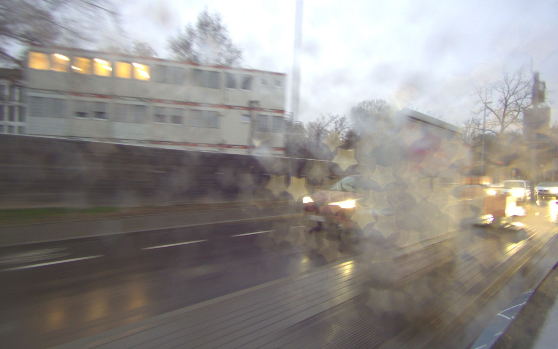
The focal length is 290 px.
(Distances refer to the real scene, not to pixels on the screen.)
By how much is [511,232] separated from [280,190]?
8.99 metres

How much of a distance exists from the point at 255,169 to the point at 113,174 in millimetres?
5792

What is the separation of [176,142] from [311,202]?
15.6m

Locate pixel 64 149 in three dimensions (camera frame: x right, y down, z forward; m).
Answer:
(-6.26, -0.62, 8.58)

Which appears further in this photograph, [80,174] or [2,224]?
[80,174]

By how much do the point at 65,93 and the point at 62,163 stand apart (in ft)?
44.0

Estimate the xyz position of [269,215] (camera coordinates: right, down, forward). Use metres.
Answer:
(-0.19, 1.43, 9.74)

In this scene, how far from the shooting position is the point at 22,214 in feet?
24.9

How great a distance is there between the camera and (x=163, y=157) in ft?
34.5

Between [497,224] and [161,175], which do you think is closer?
[497,224]

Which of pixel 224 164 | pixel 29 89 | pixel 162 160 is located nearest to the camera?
pixel 162 160

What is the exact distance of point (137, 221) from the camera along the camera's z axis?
7.84 metres

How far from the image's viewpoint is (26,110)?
18.2 m

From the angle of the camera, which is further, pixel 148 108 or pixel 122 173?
pixel 148 108

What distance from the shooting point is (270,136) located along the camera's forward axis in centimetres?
2208

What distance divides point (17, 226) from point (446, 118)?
9.83 meters

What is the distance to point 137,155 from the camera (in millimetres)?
9925

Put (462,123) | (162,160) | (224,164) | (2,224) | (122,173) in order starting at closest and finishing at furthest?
(462,123) < (2,224) < (122,173) < (162,160) < (224,164)

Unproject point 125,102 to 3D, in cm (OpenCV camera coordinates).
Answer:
(-1022, -452, 1963)

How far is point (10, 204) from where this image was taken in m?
7.81

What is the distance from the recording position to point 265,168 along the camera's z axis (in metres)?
13.6

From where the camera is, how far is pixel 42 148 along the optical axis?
8211 mm

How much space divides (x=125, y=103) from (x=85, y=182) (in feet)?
41.1
